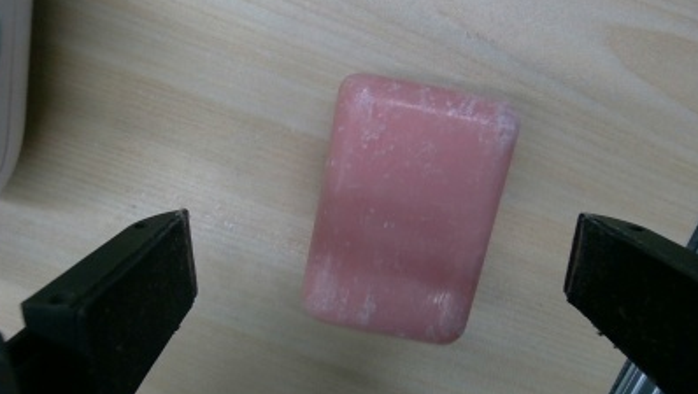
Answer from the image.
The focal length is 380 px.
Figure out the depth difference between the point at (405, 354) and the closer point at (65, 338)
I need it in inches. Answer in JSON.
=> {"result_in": 4}
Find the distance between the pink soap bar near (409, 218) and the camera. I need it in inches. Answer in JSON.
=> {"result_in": 4}
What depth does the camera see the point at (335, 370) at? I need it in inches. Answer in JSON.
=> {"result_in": 6}
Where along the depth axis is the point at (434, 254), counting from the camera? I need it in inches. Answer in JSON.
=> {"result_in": 4}
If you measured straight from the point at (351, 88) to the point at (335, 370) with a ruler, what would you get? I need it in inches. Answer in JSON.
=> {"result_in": 4}
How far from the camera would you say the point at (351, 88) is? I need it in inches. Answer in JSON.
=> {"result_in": 4}
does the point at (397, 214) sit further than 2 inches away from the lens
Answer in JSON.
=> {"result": true}
